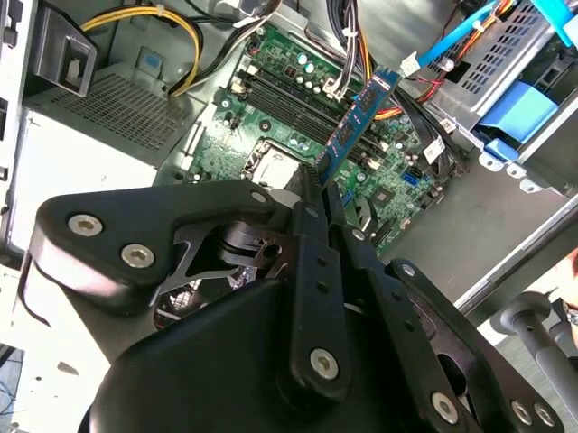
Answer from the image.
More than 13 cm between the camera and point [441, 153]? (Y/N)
Y
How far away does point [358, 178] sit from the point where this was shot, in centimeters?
37.9 cm
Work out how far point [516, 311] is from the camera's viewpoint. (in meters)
0.492 m
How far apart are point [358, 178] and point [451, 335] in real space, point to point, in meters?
0.288 m
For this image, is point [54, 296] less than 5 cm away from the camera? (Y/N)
N
